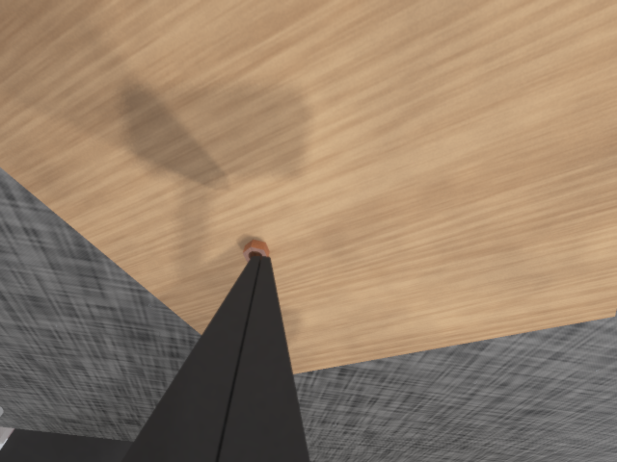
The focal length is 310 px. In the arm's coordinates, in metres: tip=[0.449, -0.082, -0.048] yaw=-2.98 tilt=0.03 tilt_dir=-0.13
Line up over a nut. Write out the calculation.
Nut: at (255, 246)
Going straight down, the gripper lands at: (271, 217)
Error right in the image ≈ -0.009 m
Error up in the image ≈ -0.017 m
Image right, in the arm's axes = (cos(yaw), sin(yaw)) = (cos(-2.98), sin(-2.98)) = (-0.987, -0.161)
Image up, in the arm's axes = (-sin(yaw), cos(yaw)) = (0.161, -0.987)
Move = error right * image right + error up * image up = -0.009 * (-0.987, -0.161) + (-0.017) * (0.161, -0.987) = (0.006, 0.018) m
New position = tip + move = (0.449, -0.082) + (0.006, 0.018) = (0.455, -0.064) m
Length of the move = sqrt(0.006^2 + 0.018^2) = 0.019 m
Lined up to begin with (within 0.02 m)? 0.019 < 0.02, so yes
